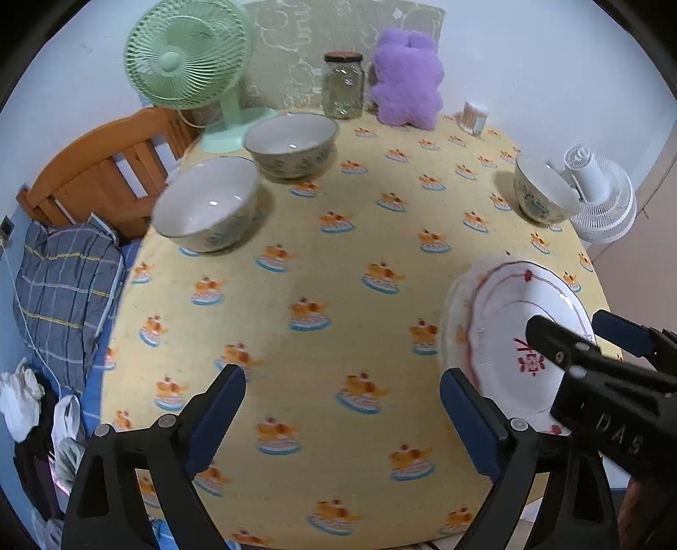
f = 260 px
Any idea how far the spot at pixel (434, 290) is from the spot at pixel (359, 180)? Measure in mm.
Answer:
~188mm
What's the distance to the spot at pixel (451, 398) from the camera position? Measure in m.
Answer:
~0.097m
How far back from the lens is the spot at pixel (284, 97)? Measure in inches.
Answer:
~17.5in
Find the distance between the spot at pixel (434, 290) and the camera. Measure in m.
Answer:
~0.257m
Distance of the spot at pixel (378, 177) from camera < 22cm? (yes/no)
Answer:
no
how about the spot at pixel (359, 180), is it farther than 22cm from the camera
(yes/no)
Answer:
yes
